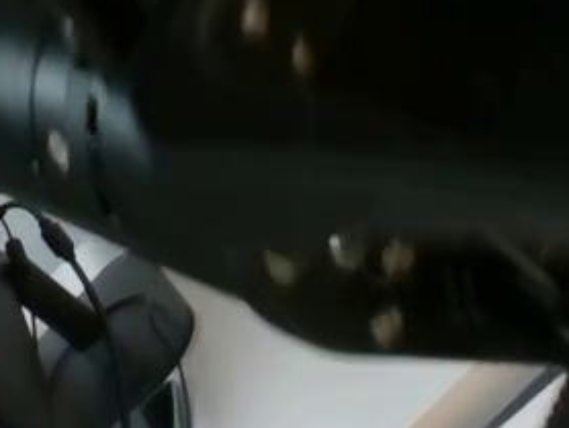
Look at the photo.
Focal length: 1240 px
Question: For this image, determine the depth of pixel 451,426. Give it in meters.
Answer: 0.634 meters

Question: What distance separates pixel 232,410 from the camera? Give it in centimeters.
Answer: 79.3 centimeters

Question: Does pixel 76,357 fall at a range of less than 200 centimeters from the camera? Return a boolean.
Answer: True

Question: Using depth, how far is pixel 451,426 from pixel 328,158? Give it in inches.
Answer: 20.1 inches

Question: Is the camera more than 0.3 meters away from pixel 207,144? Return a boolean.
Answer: False

